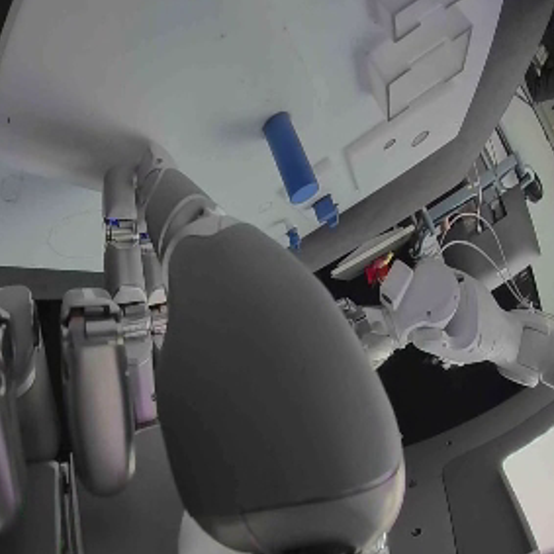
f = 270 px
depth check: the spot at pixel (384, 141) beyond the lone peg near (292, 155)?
Yes

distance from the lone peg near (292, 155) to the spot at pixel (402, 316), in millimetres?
291mm

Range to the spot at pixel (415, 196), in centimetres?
53.1cm

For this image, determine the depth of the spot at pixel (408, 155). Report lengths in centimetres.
28.9cm

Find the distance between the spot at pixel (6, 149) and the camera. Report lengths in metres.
0.059m

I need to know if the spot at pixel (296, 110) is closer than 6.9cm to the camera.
No

